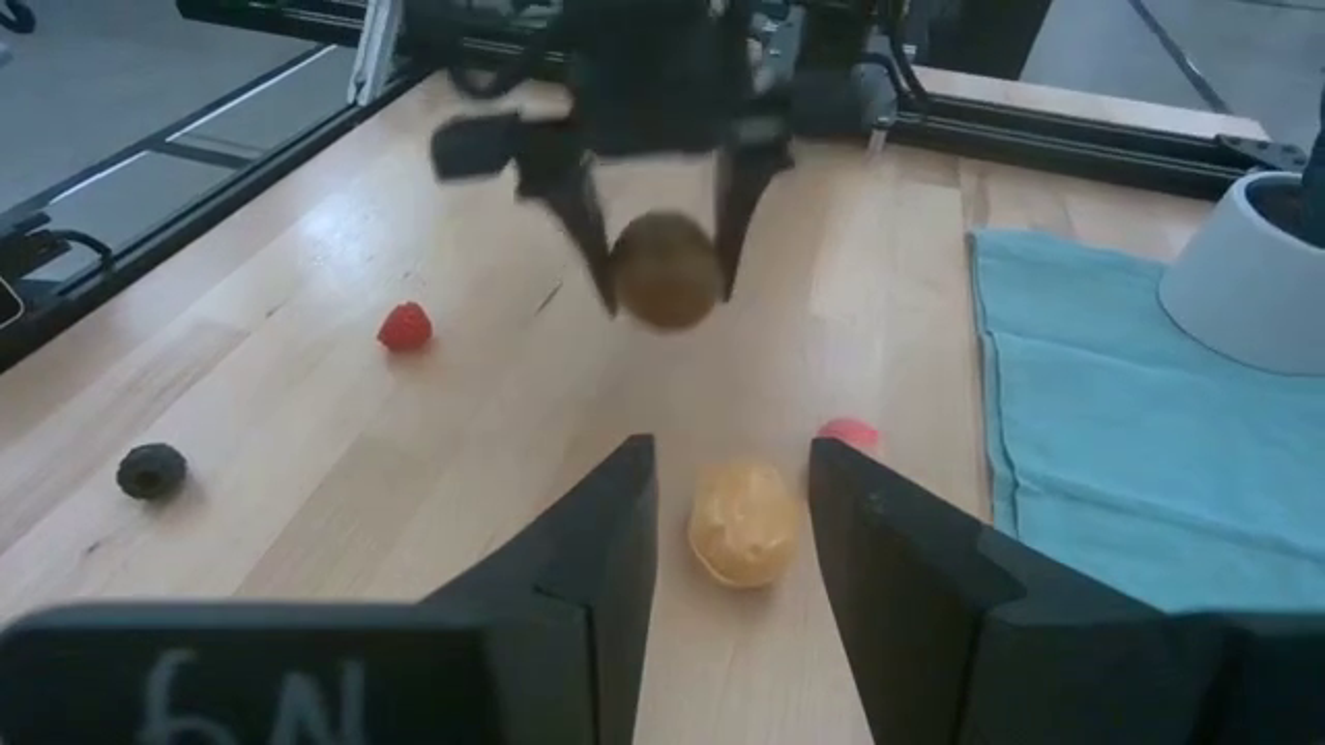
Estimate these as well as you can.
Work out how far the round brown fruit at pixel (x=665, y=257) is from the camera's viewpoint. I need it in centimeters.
29.9
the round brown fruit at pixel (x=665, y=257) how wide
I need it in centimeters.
5.4
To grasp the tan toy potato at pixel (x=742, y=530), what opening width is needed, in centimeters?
4.1
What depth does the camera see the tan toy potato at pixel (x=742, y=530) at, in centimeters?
25.3
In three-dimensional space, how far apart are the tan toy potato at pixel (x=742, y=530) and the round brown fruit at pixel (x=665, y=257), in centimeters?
12.3
